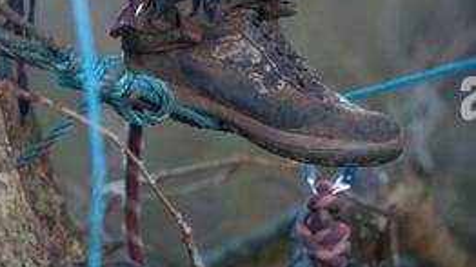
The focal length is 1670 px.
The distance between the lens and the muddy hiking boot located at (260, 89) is 1.8 m.
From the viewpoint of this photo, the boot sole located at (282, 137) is 1.8 m away.
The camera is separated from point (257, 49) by 1.8 m.
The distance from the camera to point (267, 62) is 1.8 m.
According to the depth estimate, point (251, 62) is 1.8 m from the camera.
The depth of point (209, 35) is 1.8 m.
